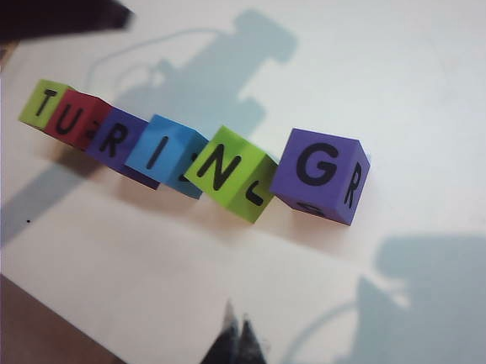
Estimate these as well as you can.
**If someone wants the gripper to back off from the blue block at (169, 145), which way, right or left, should they move it in the camera's view?
(A) left (B) right**
B

**After turning the image a quarter turn clockwise, would the blue block at (169, 145) sit above or below the purple block at (321, 175)?
(A) above (B) below**
A

**If this photo were printed as a transparency, would the purple block at (321, 175) appear on the right or left when viewed face-up?
(A) right (B) left**
A

